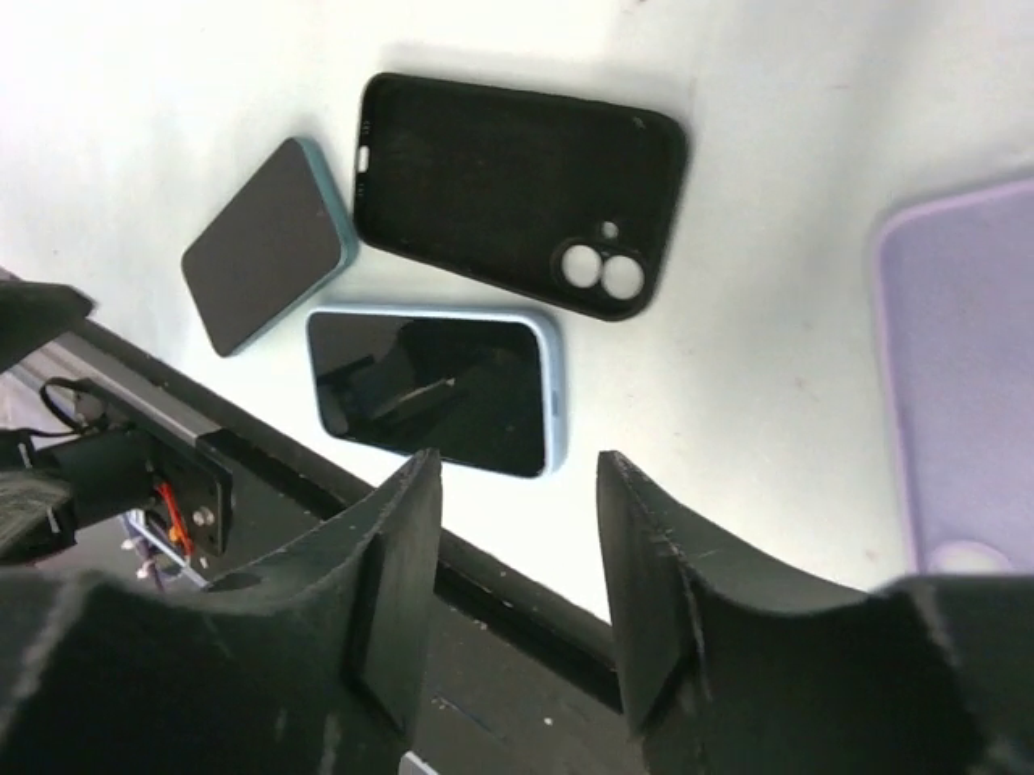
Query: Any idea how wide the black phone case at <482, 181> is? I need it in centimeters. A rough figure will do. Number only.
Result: 8
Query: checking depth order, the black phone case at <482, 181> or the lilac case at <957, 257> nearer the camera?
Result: lilac case
